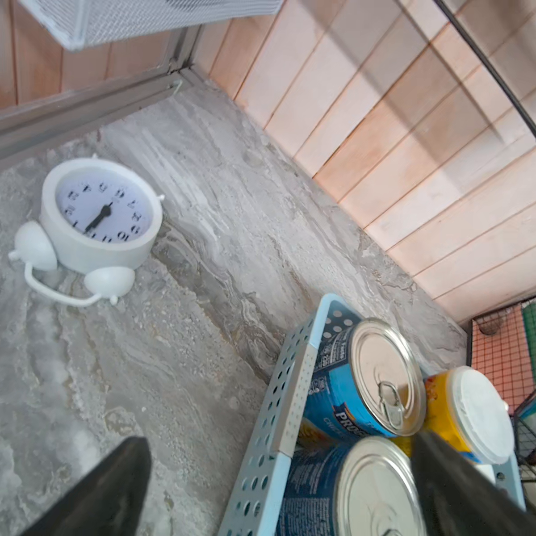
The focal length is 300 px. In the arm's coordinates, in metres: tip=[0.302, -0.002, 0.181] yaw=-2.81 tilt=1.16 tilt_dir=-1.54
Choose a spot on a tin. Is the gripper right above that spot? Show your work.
Tin: at (349, 488)
Spot straight below the gripper: (145, 469)
Offset right in the picture ≈ 0.095 m
Offset up in the picture ≈ -0.010 m
Picture right, in the arm's axes = (cos(yaw), sin(yaw)) = (cos(-2.81), sin(-2.81)) = (-0.946, -0.326)
Picture up, in the arm's axes = (-sin(yaw), cos(yaw)) = (0.326, -0.946)
Move = offset right * picture right + offset up * picture up = 0.095 * (-0.946, -0.326) + (-0.010) * (0.326, -0.946) = (-0.093, -0.022) m
New position = tip + move = (0.302, -0.002) + (-0.093, -0.022) = (0.209, -0.024) m
Distance to move = sqrt((-0.093)^2 + (-0.022)^2) = 0.096 m
Lined up (within 0.02 m)? 0.096 >= 0.02, so no
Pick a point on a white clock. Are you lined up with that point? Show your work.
White clock: at (96, 228)
Spot straight below the gripper: (145, 469)
Offset right in the picture ≈ -0.082 m
Offset up in the picture ≈ 0.150 m
Picture right, in the arm's axes = (cos(yaw), sin(yaw)) = (cos(-2.81), sin(-2.81)) = (-0.946, -0.326)
Picture up, in the arm's axes = (-sin(yaw), cos(yaw)) = (0.326, -0.946)
Move = offset right * picture right + offset up * picture up = -0.082 * (-0.946, -0.326) + 0.150 * (0.326, -0.946) = (0.126, -0.115) m
New position = tip + move = (0.302, -0.002) + (0.126, -0.115) = (0.428, -0.117) m
Distance to move = sqrt(0.126^2 + (-0.115)^2) = 0.171 m
Lined up (within 0.02 m)? 0.171 >= 0.02, so no
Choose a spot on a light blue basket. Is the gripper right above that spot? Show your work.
Light blue basket: at (251, 514)
Spot straight below the gripper: (145, 469)
Offset right in the picture ≈ 0.058 m
Offset up in the picture ≈ -0.023 m
Picture right, in the arm's axes = (cos(yaw), sin(yaw)) = (cos(-2.81), sin(-2.81)) = (-0.946, -0.326)
Picture up, in the arm's axes = (-sin(yaw), cos(yaw)) = (0.326, -0.946)
Move = offset right * picture right + offset up * picture up = 0.058 * (-0.946, -0.326) + (-0.023) * (0.326, -0.946) = (-0.062, 0.003) m
New position = tip + move = (0.302, -0.002) + (-0.062, 0.003) = (0.240, 0.001) m
Distance to move = sqrt((-0.062)^2 + 0.003^2) = 0.062 m
Lined up (within 0.02 m)? 0.062 >= 0.02, so no
